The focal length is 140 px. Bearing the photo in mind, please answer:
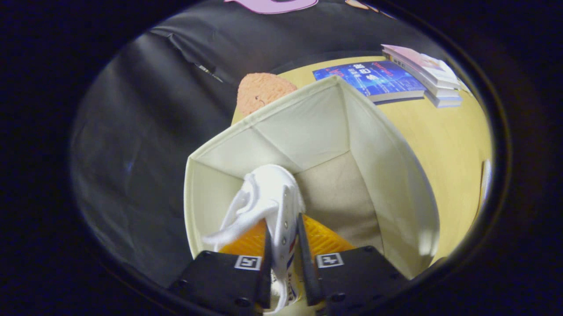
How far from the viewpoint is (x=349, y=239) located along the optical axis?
167 mm

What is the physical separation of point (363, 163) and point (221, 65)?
672mm

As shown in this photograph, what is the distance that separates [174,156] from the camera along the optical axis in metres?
0.37

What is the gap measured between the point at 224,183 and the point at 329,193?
0.496ft

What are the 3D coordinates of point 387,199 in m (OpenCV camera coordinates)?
(0.102, 0.040, 0.113)

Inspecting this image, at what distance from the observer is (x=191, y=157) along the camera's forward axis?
0.15m

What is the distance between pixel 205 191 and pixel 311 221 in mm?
124

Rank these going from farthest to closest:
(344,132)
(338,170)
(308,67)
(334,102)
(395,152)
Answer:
(308,67) > (338,170) > (344,132) > (334,102) > (395,152)

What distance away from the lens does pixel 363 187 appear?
186 mm

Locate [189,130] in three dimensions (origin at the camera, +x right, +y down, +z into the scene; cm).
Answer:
(-35.0, -14.2, 43.6)

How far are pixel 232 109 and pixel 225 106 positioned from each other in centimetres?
4.3

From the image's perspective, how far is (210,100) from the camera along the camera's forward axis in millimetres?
495

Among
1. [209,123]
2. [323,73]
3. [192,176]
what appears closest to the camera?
[192,176]

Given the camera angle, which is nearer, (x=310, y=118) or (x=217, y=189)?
(x=310, y=118)

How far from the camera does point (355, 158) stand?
7.88 inches

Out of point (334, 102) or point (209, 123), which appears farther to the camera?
point (209, 123)

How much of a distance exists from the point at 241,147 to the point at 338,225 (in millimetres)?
179

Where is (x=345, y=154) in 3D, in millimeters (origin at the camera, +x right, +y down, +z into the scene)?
(96, -17, 214)

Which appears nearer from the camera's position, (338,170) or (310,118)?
(310,118)

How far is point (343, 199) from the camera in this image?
0.19 m

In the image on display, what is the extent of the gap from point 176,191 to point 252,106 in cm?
37.9

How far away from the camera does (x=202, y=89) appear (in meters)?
0.44

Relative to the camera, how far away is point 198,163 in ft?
0.51
